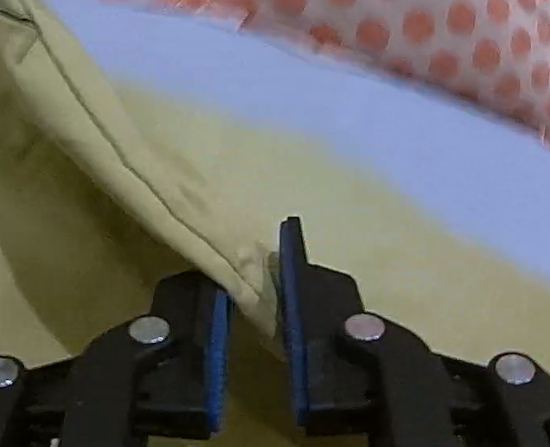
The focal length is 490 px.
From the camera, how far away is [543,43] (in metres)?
0.39

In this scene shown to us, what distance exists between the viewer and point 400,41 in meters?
0.36

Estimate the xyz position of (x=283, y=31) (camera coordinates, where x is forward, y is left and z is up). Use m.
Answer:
(0.354, -0.007, 0.146)

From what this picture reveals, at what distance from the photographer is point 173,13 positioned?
0.32 meters

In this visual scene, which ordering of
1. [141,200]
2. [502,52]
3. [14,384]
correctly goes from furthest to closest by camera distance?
[502,52] → [141,200] → [14,384]

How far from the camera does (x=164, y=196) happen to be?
0.309 feet

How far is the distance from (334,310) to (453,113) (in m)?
0.36

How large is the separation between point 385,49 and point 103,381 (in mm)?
358

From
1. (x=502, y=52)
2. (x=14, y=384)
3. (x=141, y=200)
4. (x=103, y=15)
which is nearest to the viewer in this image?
(x=14, y=384)

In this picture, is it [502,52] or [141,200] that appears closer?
[141,200]

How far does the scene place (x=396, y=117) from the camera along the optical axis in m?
0.36

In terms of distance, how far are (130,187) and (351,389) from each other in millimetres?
55

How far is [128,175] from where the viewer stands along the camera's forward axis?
0.09 metres

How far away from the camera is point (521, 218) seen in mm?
353

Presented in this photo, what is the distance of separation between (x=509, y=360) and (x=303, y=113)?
0.27 metres

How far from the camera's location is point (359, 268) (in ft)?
0.80

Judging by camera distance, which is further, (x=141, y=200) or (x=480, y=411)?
(x=141, y=200)

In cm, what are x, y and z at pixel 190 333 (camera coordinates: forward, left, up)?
(8.0, 1.4, -1.9)

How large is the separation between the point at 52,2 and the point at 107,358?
0.29 m

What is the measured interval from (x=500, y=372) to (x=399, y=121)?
0.31 m

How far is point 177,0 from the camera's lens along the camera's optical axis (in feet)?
1.08

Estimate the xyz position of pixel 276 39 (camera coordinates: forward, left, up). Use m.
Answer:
(0.357, -0.002, 0.140)
